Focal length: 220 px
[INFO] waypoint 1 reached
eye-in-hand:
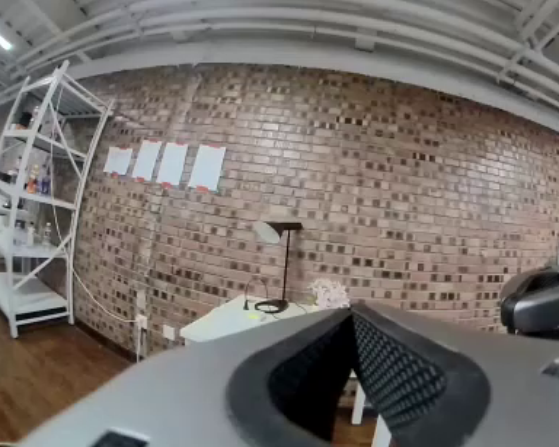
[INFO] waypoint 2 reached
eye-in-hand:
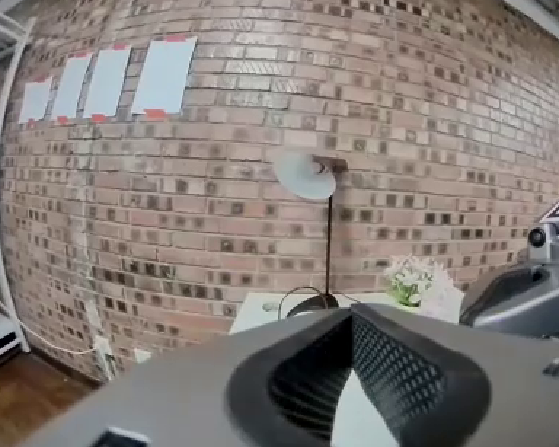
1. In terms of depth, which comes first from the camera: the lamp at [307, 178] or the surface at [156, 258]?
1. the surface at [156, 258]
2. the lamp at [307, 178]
2
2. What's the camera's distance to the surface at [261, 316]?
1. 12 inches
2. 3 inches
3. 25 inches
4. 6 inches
3
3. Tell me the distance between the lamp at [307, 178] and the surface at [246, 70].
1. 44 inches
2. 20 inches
2
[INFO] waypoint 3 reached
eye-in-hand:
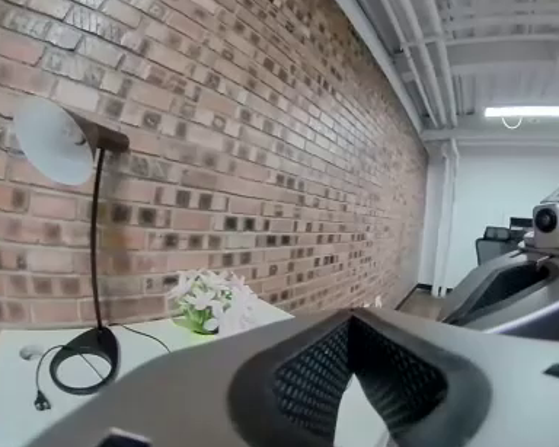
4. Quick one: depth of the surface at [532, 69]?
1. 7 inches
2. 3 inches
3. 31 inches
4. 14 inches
3
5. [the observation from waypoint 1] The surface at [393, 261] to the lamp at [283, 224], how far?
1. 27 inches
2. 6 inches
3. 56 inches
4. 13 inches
1
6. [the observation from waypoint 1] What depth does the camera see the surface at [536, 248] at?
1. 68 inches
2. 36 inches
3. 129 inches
2
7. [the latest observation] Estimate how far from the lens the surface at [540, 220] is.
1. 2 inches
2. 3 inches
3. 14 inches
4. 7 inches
2
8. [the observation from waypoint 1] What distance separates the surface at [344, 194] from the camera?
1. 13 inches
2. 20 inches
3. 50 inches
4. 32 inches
3
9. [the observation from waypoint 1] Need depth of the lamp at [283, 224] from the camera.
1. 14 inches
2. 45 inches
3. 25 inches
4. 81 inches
2
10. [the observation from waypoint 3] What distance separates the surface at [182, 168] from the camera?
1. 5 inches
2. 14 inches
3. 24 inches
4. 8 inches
3
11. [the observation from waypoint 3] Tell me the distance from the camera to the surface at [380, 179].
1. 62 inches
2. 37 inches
1
